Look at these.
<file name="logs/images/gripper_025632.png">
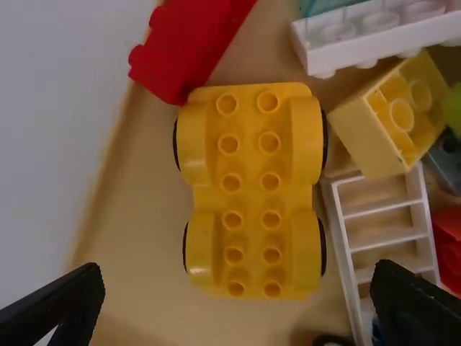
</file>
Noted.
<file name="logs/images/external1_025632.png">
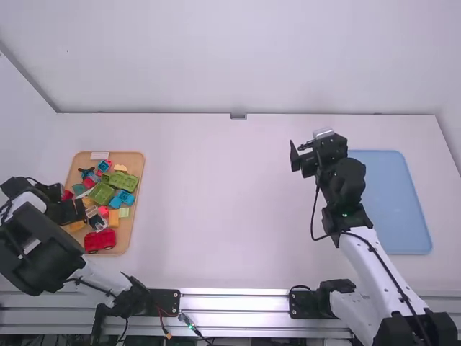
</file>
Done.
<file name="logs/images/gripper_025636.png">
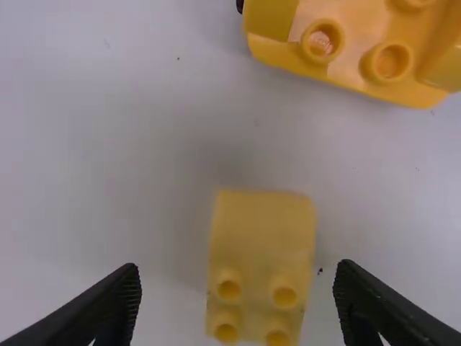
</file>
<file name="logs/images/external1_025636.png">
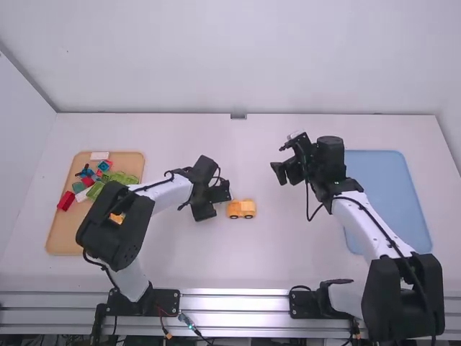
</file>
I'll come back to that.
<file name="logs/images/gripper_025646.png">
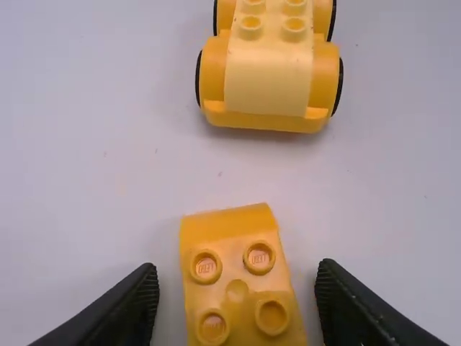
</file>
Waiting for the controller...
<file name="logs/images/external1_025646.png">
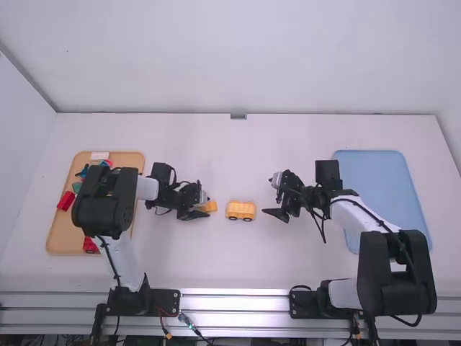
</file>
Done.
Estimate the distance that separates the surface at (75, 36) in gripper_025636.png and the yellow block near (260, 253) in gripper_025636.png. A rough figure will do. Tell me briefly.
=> Roughly 9 cm.
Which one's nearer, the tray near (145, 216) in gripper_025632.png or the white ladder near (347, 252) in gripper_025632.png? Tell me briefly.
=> The white ladder.
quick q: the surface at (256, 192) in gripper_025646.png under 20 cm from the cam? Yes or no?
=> Yes.
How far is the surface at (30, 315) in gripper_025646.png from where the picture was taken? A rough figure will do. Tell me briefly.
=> About 10 cm from the camera.
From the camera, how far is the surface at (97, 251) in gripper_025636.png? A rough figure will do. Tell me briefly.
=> Estimated at 11 cm.
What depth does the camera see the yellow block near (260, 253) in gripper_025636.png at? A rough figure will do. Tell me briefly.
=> 8 cm or so.
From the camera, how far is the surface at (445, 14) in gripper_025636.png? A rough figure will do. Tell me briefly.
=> Around 6 cm.
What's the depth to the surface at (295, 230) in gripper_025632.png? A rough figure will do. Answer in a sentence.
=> It's about 11 cm away.
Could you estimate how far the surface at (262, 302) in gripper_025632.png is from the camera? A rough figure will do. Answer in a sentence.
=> That's 15 cm.
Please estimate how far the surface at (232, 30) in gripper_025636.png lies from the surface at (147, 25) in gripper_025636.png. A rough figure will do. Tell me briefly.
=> Roughly 3 cm.
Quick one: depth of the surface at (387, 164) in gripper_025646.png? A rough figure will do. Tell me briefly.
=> Depth: 12 cm.
